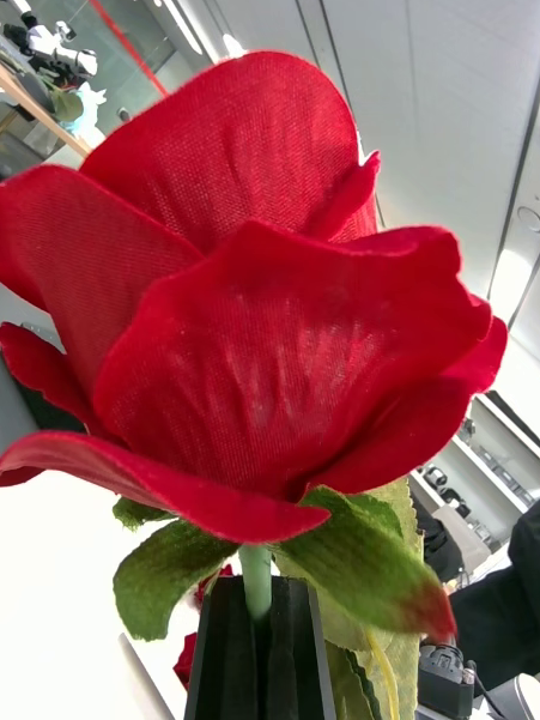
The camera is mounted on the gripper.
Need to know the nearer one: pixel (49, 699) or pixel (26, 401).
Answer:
pixel (49, 699)
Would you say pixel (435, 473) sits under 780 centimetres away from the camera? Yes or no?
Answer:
yes
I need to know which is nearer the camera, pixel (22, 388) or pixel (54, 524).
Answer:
pixel (54, 524)
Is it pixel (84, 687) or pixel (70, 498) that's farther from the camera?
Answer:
pixel (70, 498)
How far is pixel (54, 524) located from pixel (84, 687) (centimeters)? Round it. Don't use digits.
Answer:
twenty-one centimetres
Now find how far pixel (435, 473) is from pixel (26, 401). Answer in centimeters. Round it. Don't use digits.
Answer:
four hundred eighteen centimetres
